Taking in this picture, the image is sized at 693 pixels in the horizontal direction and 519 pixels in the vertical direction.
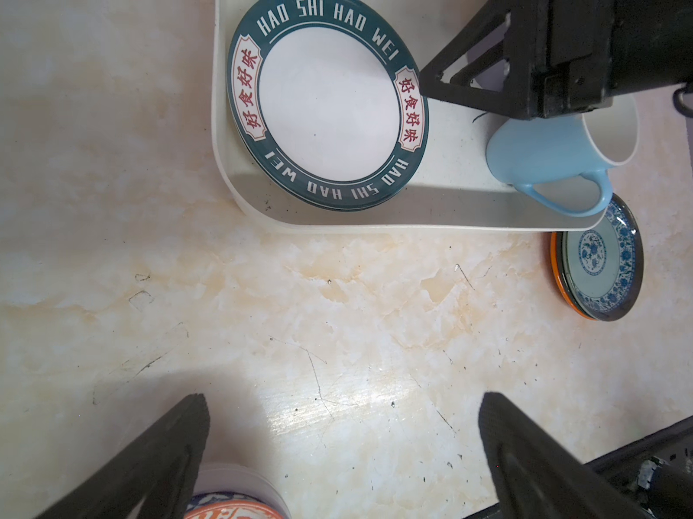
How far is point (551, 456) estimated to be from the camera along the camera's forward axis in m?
0.070

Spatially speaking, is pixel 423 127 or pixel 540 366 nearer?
pixel 423 127

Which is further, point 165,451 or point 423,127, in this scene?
point 423,127

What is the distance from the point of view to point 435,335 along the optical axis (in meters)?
0.300

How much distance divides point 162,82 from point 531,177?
347mm

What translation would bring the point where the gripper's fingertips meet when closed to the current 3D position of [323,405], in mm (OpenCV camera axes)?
(-17, 69, 158)

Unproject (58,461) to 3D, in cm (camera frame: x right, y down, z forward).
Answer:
(-18.8, 12.3, 18.8)

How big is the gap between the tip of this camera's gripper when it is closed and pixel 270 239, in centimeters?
17.2

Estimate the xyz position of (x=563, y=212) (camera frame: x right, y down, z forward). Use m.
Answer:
(0.208, -0.043, 0.284)

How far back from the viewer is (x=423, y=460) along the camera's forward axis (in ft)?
0.942

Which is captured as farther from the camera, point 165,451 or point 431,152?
point 431,152

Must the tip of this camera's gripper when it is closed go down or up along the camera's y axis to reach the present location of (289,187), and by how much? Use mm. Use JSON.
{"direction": "up", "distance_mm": 101}

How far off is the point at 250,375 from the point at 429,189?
23.5 centimetres

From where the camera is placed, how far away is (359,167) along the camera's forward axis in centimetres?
26.2

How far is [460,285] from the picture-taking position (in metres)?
0.315

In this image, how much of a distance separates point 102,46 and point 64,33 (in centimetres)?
2.3

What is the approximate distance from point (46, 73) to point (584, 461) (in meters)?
0.637

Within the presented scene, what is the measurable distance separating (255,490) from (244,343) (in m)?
0.092

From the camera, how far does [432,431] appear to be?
0.960 ft

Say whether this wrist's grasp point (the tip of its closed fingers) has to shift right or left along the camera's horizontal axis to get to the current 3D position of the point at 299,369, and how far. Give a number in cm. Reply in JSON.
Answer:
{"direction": "left", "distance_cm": 3.7}

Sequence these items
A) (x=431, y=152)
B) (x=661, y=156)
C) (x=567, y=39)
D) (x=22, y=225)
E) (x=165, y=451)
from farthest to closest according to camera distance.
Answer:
(x=661, y=156) → (x=431, y=152) → (x=22, y=225) → (x=567, y=39) → (x=165, y=451)

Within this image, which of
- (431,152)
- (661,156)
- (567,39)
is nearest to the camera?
(567,39)

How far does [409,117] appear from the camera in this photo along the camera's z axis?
27.8 cm

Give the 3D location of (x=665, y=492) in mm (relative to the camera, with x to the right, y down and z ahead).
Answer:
(386, 264, 371)

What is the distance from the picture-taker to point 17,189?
18.4 centimetres

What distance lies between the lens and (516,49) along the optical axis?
0.157 m

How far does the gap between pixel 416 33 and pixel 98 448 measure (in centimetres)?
43.7
